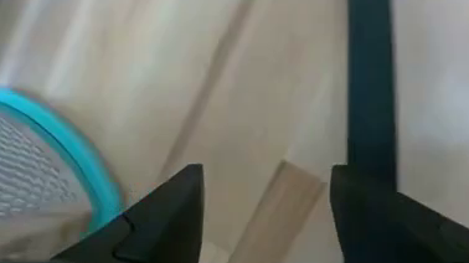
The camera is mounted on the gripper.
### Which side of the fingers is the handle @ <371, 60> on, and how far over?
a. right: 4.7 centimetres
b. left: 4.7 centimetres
a. right: 4.7 centimetres

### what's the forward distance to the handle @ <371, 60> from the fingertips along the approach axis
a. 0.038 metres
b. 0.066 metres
b. 0.066 metres

